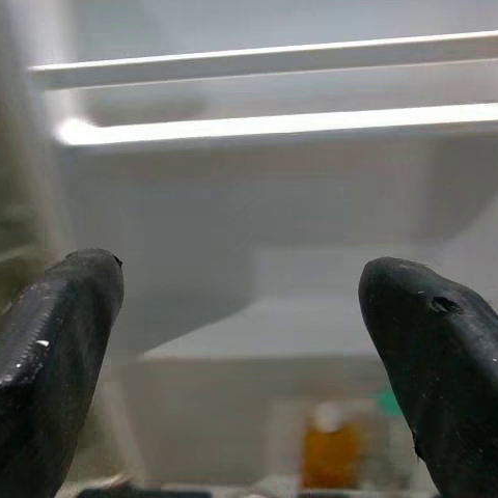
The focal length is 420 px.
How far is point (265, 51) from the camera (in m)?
0.265
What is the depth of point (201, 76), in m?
0.282
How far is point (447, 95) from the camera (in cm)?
28.6
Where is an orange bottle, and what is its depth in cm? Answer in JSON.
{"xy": [331, 445], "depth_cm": 50.5}
